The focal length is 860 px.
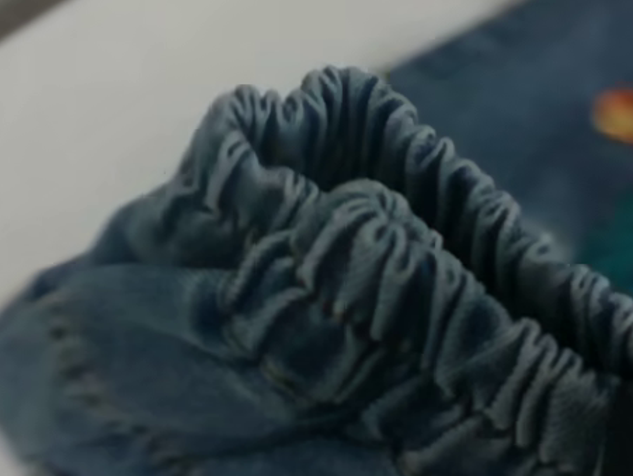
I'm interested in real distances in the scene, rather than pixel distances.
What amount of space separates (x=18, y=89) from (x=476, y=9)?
0.240 metres

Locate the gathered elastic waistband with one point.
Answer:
[458,284]

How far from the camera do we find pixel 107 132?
407 millimetres

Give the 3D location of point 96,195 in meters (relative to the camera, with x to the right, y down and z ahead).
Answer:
(-0.099, -0.019, 0.394)

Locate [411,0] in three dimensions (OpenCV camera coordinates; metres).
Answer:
(0.051, -0.128, 0.465)

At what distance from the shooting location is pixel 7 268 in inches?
14.84

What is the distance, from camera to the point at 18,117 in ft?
1.333

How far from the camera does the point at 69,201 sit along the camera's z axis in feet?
1.284

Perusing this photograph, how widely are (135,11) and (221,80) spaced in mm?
56

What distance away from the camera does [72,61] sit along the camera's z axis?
421 mm

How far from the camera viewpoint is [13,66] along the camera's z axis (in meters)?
0.418

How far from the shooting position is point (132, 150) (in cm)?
40.5

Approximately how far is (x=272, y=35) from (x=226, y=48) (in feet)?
0.083

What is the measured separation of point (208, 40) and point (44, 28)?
78 millimetres

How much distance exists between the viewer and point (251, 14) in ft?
1.457
